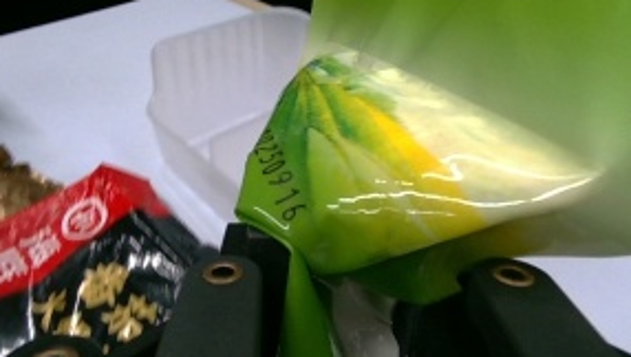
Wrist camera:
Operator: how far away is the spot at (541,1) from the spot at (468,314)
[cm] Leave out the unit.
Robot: 4.7
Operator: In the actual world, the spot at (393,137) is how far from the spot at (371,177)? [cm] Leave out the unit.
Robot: 0.8
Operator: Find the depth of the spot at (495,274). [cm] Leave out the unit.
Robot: 7.3
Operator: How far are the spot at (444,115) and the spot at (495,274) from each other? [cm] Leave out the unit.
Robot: 2.6
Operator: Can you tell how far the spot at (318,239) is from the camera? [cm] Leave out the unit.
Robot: 7.7
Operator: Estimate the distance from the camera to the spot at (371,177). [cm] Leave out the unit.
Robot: 7.4
